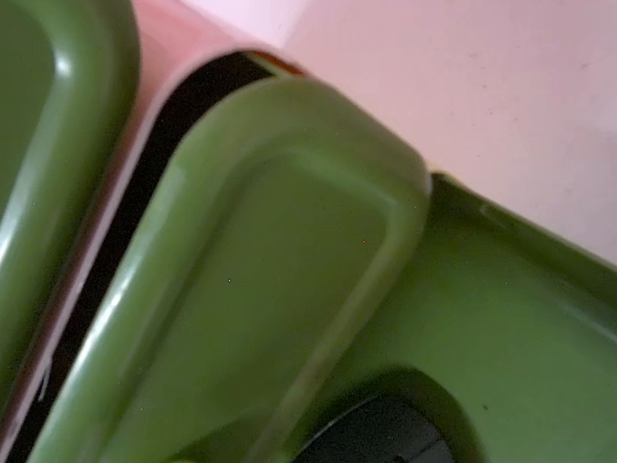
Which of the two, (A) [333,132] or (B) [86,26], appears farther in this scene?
(A) [333,132]

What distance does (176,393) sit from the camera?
102mm

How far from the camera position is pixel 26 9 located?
0.06 meters

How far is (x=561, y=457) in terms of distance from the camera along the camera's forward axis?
15.9 centimetres

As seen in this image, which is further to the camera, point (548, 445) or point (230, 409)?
point (548, 445)

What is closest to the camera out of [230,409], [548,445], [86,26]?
[86,26]

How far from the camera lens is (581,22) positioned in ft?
0.63

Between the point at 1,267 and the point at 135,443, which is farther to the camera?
the point at 135,443

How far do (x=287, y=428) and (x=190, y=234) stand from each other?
7.1cm

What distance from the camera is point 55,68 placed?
0.07 meters

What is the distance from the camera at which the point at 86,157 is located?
0.258ft

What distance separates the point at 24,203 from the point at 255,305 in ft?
0.16

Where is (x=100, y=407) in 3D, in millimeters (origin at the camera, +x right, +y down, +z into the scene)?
(-44, 34, 91)

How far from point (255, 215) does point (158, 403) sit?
47 mm

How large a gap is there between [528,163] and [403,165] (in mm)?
107

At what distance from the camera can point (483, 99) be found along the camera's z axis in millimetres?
213

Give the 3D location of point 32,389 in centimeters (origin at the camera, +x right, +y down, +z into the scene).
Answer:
(-6.4, 3.4, 9.9)

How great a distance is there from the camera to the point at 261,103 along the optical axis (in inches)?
3.25

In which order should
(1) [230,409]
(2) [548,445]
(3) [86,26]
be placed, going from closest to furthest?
(3) [86,26], (1) [230,409], (2) [548,445]

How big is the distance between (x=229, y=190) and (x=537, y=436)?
0.473 ft

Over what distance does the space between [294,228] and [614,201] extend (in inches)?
5.29

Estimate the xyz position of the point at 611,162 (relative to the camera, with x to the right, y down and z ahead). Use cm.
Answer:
(10.8, -2.3, 17.5)

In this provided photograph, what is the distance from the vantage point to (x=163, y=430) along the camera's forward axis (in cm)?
10.5
